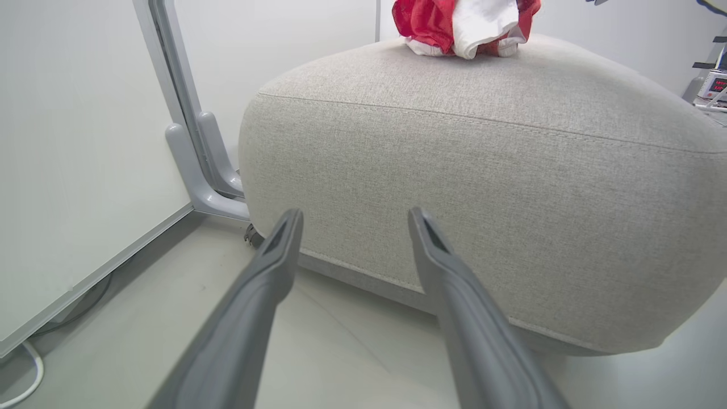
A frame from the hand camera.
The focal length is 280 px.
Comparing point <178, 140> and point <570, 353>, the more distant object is point <178, 140>.
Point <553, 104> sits 25cm from the camera.
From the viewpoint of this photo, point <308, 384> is 37cm away.
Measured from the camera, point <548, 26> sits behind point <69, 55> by 73cm.
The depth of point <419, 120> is 27cm.
